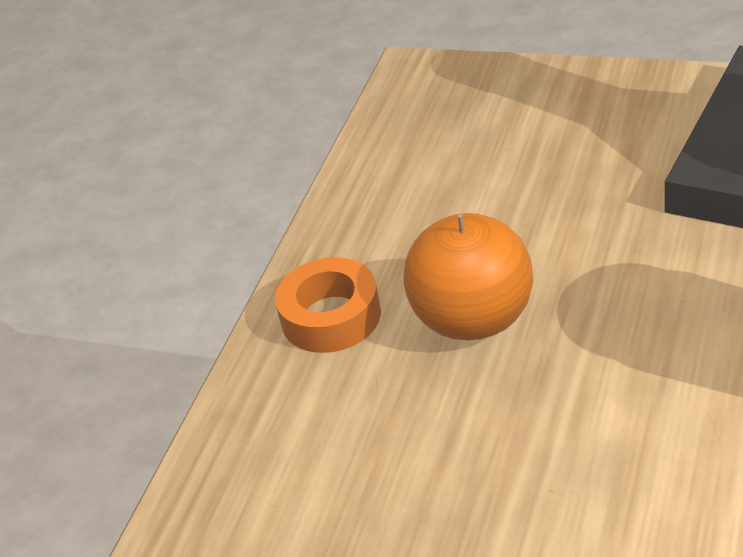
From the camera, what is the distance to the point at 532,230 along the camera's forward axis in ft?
2.434

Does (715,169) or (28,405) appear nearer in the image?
(715,169)

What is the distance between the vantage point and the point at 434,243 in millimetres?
655

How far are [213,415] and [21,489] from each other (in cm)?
121.1

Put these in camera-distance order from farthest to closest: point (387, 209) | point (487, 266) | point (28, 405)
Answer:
point (28, 405)
point (387, 209)
point (487, 266)

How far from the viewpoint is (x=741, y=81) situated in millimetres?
778

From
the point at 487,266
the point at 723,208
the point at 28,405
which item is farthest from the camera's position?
the point at 28,405

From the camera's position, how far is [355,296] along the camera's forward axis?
69.4 cm

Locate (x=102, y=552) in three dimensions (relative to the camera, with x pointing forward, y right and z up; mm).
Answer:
(1691, -348, -355)

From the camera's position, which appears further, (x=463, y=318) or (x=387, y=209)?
(x=387, y=209)

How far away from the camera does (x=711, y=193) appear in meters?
0.711

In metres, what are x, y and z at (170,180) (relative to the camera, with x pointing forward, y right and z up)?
(2.283, -0.352, 0.172)

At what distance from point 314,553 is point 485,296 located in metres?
0.150

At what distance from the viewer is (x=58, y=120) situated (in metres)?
2.482

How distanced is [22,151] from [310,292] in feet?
5.993

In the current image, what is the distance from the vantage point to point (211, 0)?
274.3cm

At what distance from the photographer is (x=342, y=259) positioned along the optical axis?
71.8 centimetres

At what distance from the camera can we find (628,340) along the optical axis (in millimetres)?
667

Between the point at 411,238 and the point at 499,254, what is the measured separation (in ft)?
0.371

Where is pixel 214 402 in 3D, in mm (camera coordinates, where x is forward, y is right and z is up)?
(677, -81, -64)

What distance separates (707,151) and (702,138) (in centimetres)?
1.2

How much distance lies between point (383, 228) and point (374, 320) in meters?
0.084
